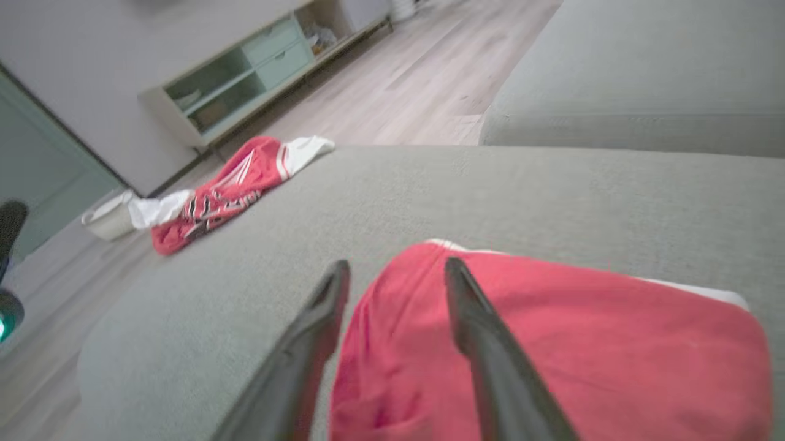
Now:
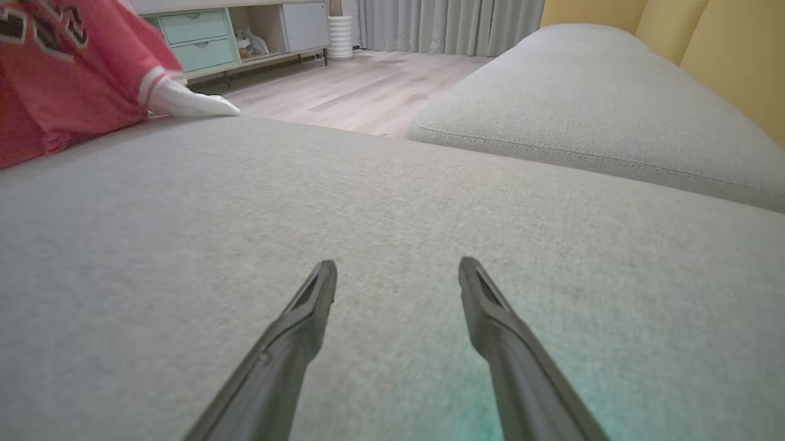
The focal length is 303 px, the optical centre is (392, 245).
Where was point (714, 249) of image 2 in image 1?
out of view
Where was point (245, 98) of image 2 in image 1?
[326, 95]
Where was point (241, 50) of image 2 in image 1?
[313, 48]
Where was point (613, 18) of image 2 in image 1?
out of view
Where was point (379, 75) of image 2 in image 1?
[448, 24]
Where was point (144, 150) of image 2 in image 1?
[278, 214]
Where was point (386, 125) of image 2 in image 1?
[465, 86]
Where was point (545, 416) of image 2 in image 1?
on the gripper
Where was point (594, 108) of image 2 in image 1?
[713, 46]
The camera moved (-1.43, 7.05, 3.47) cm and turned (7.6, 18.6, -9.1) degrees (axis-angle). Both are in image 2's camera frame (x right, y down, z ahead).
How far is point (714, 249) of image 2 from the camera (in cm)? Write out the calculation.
Match in image 1: out of view, so can't triangulate
Depth by eye ≈ 16.1 cm
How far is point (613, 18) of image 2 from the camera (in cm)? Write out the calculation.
Match in image 1: out of view, so can't triangulate
Depth by eye ≈ 188.5 cm
